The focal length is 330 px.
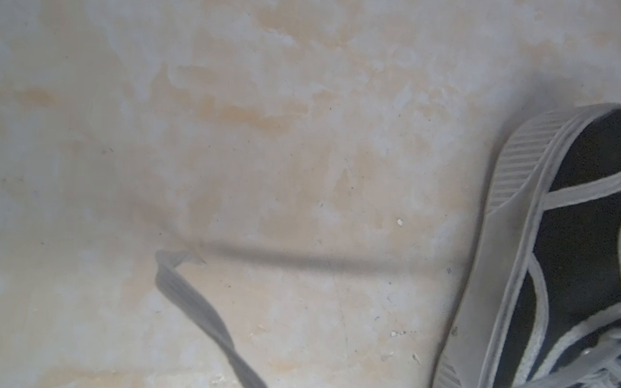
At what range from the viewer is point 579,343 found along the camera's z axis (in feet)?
0.57

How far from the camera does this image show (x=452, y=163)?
219 millimetres

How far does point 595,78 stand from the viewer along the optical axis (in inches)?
10.28

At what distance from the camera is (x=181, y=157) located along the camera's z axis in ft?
0.53

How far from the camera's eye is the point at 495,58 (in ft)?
0.76

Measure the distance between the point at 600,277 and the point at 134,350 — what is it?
0.732 ft

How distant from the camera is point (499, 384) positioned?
0.18 metres

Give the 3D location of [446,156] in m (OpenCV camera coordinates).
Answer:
(0.079, -0.020, 0.218)

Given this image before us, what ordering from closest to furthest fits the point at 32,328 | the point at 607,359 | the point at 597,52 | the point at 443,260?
the point at 32,328
the point at 607,359
the point at 443,260
the point at 597,52

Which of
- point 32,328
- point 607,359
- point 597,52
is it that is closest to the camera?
point 32,328

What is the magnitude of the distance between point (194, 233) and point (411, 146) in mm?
134

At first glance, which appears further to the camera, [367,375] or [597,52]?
[597,52]

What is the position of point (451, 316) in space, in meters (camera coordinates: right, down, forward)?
(0.086, 0.073, 0.214)

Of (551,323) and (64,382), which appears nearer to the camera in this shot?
(64,382)

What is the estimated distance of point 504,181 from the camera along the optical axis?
21.2 cm

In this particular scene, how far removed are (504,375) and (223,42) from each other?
0.21m

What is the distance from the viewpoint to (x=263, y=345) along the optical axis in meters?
0.17

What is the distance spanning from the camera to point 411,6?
0.702ft

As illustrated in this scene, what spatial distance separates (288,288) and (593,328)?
14.5cm

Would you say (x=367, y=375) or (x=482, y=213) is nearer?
(x=367, y=375)

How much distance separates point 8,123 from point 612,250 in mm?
279

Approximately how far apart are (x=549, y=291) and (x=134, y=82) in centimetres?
22.3

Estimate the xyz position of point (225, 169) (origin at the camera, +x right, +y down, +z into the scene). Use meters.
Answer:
(-0.045, -0.011, 0.170)
